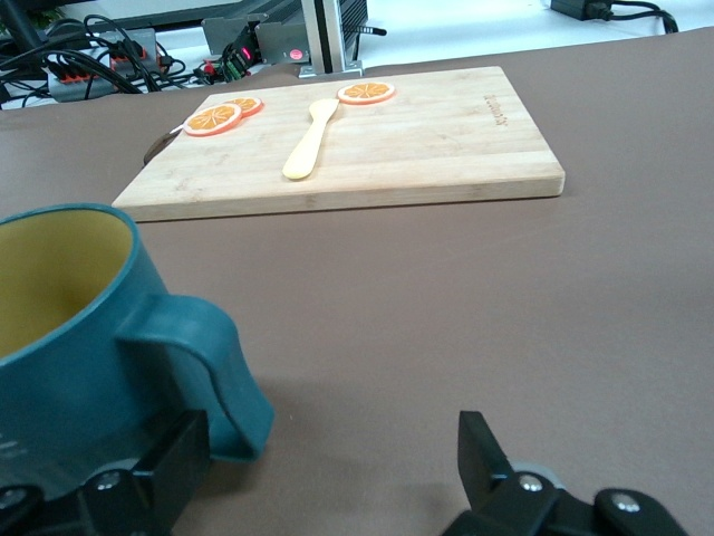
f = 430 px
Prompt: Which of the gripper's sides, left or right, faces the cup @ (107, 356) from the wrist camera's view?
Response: left

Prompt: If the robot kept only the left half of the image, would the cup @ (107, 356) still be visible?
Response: yes

